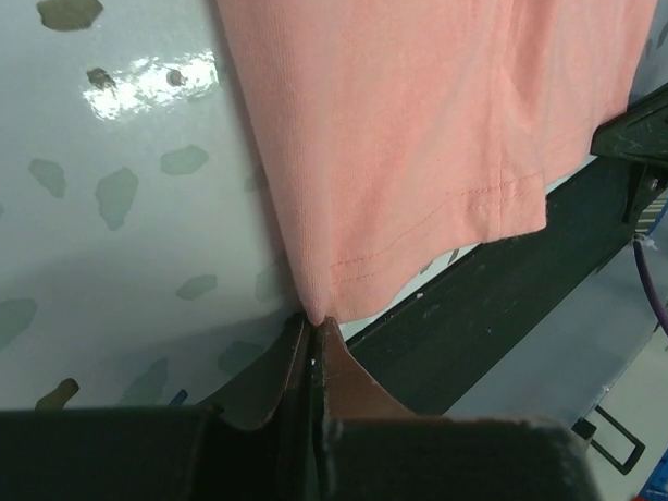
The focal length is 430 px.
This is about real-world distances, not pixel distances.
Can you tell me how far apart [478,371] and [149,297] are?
22.6 centimetres

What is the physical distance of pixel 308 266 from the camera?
4.92 inches

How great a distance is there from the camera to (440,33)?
0.425ft

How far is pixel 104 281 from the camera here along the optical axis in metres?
0.101

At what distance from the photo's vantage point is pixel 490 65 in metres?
0.151

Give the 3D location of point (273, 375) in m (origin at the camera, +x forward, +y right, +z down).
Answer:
(0.089, -0.013, 0.026)

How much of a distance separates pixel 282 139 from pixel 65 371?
7.8cm

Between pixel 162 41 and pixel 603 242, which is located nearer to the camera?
pixel 162 41

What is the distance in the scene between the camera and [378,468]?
3.0 centimetres

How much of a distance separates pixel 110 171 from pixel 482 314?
210 millimetres

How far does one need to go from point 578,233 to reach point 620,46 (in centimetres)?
12.6

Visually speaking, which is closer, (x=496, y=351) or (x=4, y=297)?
(x=4, y=297)

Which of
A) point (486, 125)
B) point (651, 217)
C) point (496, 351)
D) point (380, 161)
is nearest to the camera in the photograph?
point (380, 161)

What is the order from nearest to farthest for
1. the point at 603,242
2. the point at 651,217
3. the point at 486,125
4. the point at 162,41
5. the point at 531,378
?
the point at 162,41
the point at 486,125
the point at 603,242
the point at 531,378
the point at 651,217

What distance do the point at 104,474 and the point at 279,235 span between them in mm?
101

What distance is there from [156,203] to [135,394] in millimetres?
57

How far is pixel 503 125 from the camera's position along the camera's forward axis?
0.165 meters

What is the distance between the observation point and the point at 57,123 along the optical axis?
0.268 ft

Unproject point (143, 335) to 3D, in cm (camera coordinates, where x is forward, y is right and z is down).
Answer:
(11.3, -5.1, 2.3)

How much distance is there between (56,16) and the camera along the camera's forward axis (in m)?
0.075

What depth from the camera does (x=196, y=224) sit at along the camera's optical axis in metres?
0.110

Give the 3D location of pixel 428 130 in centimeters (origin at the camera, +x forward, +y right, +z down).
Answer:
(14.2, 3.2, -4.0)
